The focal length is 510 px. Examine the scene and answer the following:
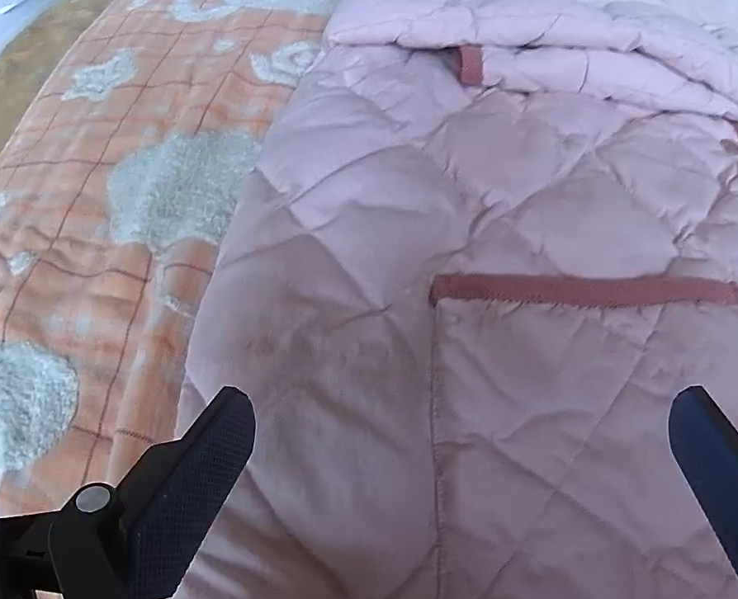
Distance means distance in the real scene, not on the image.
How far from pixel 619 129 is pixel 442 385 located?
0.192 m

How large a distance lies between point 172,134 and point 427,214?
18.1 centimetres

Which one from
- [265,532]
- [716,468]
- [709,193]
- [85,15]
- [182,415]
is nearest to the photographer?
[716,468]

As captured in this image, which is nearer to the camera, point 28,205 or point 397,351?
point 397,351

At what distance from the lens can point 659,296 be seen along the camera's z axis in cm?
18.5

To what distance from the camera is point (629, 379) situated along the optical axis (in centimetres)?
16.6

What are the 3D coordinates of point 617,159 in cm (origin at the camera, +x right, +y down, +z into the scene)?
(13.1, -7.4, 24.0)

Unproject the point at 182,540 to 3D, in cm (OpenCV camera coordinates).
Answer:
(-3.4, 4.2, 7.8)

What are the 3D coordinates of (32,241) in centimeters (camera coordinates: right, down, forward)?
(-19.8, -2.8, 24.7)

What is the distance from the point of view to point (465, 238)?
20.9 centimetres

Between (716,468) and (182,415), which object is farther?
(182,415)

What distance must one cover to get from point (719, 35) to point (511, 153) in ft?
0.663

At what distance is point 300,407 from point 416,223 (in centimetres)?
9.3

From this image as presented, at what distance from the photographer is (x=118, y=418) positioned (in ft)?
0.602

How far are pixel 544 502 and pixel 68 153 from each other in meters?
0.336

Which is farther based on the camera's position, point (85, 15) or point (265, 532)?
point (85, 15)

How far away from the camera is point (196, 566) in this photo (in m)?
0.129

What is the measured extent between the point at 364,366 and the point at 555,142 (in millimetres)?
162

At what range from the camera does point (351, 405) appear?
0.165 m

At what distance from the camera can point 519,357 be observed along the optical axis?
17.6 cm

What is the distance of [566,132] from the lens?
0.252 metres

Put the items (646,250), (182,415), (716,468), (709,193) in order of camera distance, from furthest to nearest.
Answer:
1. (709,193)
2. (646,250)
3. (182,415)
4. (716,468)

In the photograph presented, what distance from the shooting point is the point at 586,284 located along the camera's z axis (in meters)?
0.192
